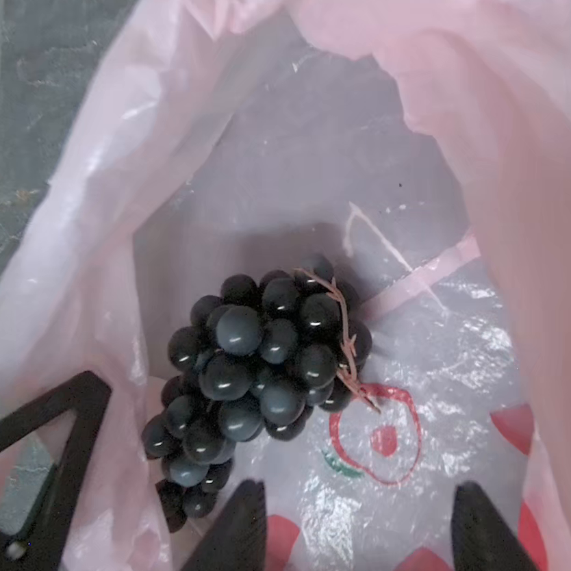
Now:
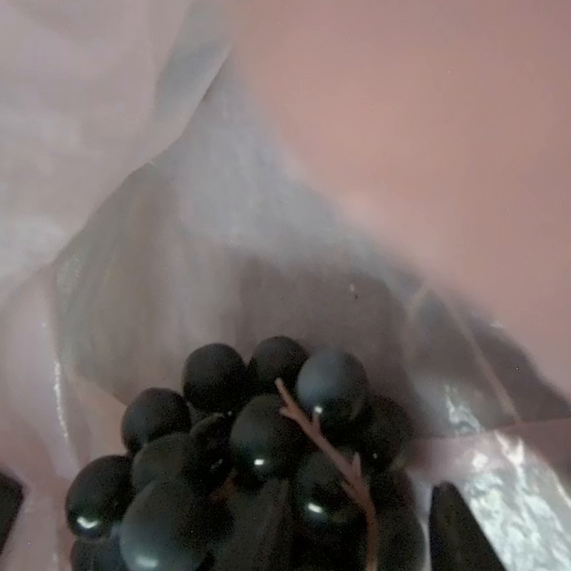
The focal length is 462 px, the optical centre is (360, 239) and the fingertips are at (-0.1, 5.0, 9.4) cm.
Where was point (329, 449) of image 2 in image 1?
[326, 284]
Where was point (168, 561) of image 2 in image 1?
[246, 338]
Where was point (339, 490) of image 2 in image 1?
[325, 312]
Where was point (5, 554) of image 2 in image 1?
[105, 420]
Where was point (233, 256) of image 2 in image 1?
[236, 236]
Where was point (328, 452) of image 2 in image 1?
[325, 286]
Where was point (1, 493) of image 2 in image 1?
[99, 386]
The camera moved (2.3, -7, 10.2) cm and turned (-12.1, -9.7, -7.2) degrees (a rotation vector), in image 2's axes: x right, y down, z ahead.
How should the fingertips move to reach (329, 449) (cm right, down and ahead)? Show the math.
Match in image 1: (326, 284)
Lens distortion: small
With the camera's turn undone = (326, 284) rotated by (12.1, 9.7, 7.2) degrees = (405, 186)
Shift in y = 186 - 449 = -263 px
Pixels from centre = 186 - 239 = -53 px
Depth = (focal length · move down - pixels from centre · move ahead) / shift = (462 · (-7) - (-53) · 10.2) / (-263) = (-3234 - (-540.6)) / (-263) = -2693.4 / (-263) = 10.2 cm
Right of the camera ≈ -0.7 cm
Down from the camera ≈ 4.4 cm
From the fingertips = (right, down, depth) - fingertips = (-0.7, 4.4, 10.2) - (-0.1, 5.0, 9.4) = (-0.6, -0.6, 0.8) cm
Between the fingers? maybe
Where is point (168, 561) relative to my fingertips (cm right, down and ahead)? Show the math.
Match in image 1: (246, 338)
Lens distortion: small
With the camera's turn undone = (246, 338) rotated by (12.1, 9.7, 7.2) degrees = (323, 228)
Shift in y = 228 - 561 = -333 px
Pixels from centre = 228 - 239 = -11 px
Depth = (focal length · move down - pixels from centre · move ahead) / shift = (462 · (-7) - (-11) · 10.2) / (-333) = (-3234 - (-112.2)) / (-333) = -3121.8 / (-333) = 9.4 cm
Right of the camera ≈ -3.9 cm
Down from the camera ≈ 6.1 cm
From the fingertips = (right, down, depth) - fingertips = (-3.9, 6.1, 9.4) - (-0.1, 5.0, 9.4) = (-3.8, 1.1, 0.0) cm
Between the fingers? maybe
